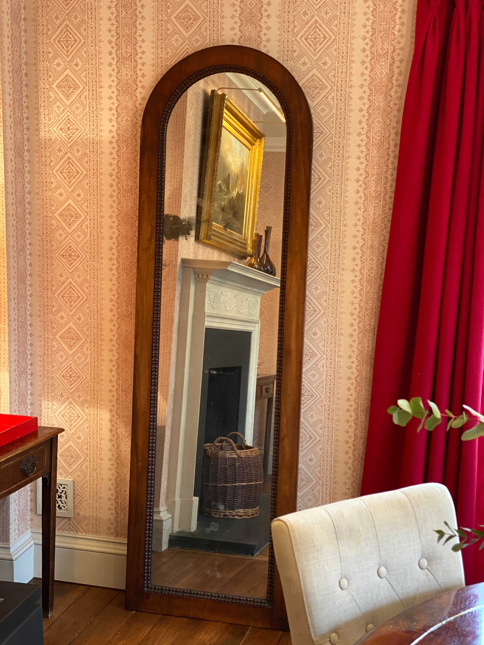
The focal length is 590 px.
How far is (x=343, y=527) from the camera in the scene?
1.22 metres

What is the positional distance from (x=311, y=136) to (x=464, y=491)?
1.42 metres

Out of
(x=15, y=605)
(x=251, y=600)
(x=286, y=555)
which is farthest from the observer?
(x=251, y=600)

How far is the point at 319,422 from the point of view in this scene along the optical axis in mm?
2400

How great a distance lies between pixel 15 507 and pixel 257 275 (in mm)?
1443

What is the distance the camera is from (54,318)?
8.56ft

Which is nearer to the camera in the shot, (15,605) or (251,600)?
(15,605)

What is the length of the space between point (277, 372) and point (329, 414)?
0.99ft

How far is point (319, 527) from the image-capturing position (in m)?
1.18

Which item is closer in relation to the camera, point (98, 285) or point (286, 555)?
point (286, 555)

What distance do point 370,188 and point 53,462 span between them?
1648 millimetres

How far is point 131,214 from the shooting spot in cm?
251

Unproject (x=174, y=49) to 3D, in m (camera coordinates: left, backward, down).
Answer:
(0.28, -2.43, -1.12)

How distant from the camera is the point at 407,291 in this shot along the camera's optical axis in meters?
2.20

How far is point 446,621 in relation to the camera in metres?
1.01

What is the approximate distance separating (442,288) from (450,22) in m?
0.98

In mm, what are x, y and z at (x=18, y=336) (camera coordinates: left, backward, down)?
(965, -2551, 63)

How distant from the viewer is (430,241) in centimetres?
214

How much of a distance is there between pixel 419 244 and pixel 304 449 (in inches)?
36.7

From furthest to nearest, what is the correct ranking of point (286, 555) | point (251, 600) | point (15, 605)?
1. point (251, 600)
2. point (15, 605)
3. point (286, 555)

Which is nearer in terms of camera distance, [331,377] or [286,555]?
[286,555]

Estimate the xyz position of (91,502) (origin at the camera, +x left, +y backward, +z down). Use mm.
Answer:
(662, -2607, 795)

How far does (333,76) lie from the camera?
2.32 meters
